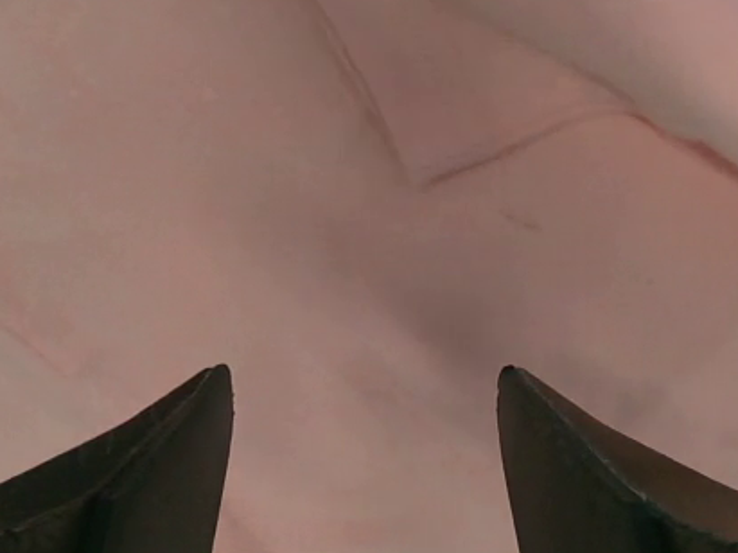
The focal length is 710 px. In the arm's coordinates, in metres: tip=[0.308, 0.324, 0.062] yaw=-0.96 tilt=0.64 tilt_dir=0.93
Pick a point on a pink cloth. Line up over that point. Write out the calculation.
Pink cloth: pixel (146, 108)
Spot straight below the gripper: (408, 315)
Error right in the image: about -0.074 m
Error up in the image: about 0.056 m
Image right, in the arm's axes = (cos(yaw), sin(yaw)) = (cos(-0.96), sin(-0.96)) = (0.574, -0.819)
Image up, in the arm's axes = (-sin(yaw), cos(yaw)) = (0.819, 0.574)
Move = error right * image right + error up * image up = -0.074 * (0.574, -0.819) + 0.056 * (0.819, 0.574) = (0.003, 0.093) m
New position = tip + move = (0.308, 0.324) + (0.003, 0.093) = (0.311, 0.417) m
Length of the move = sqrt(0.003^2 + 0.093^2) = 0.093 m
Lined up already (within 0.02 m)? 0.093 >= 0.02, so no
